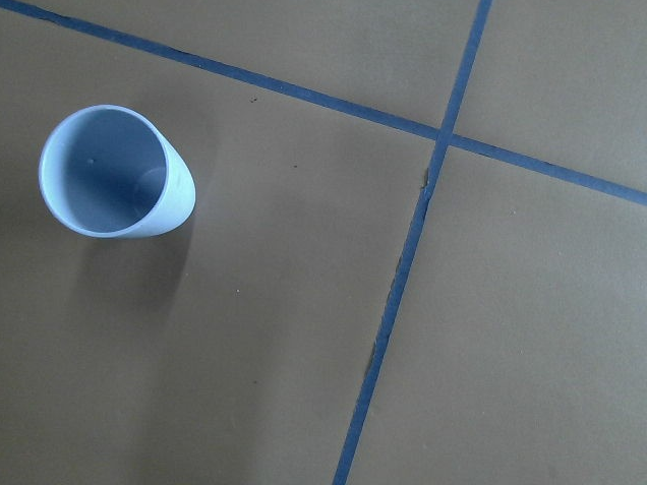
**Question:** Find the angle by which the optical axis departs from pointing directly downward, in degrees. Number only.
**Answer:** 3

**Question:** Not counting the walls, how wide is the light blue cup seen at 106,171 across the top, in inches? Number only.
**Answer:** 2.9

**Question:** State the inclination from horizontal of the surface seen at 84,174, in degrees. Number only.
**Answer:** 87

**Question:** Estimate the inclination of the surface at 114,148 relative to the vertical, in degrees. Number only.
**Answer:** 6

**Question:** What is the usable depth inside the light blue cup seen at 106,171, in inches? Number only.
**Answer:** 4.0

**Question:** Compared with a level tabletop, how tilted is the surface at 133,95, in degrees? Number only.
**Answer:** 0

